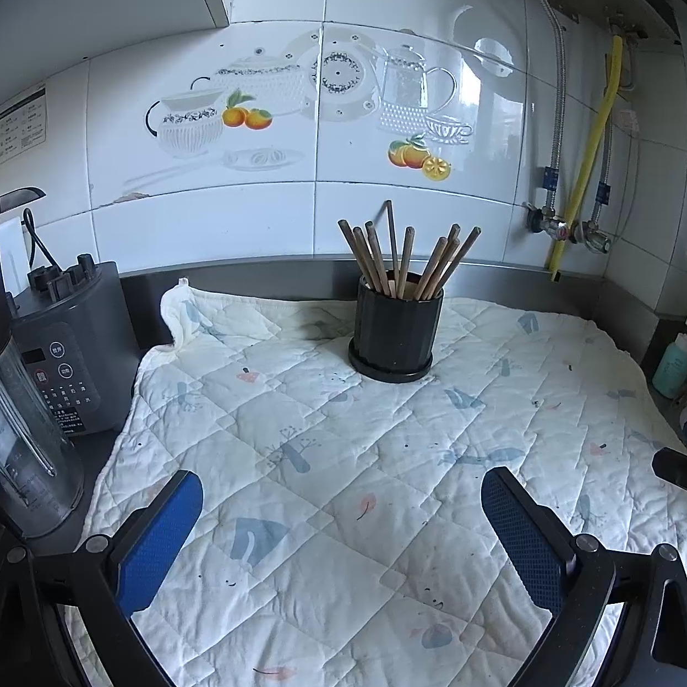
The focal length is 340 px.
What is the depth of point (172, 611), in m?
0.18
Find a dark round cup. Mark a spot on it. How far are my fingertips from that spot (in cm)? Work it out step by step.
Where the fingertips would meet: at (339, 460), depth ~ 13.1 cm
Dark round cup: at (390, 348), depth ~ 40.1 cm
Forward = object depth - fingertip depth = 40.1 - 13.1 = 27.0 cm
Right of the fingertips ~ 5.9 cm
Down from the fingertips ~ -6.3 cm
Total distance = sqrt(forward**2 + right**2 + down**2) = sqrt(27.0**2 + 5.9**2 + (-6.3)**2) = 28.3 cm
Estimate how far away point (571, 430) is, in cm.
35.1
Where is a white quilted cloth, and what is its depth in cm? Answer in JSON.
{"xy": [344, 567], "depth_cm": 22.6}
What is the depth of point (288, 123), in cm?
35.1
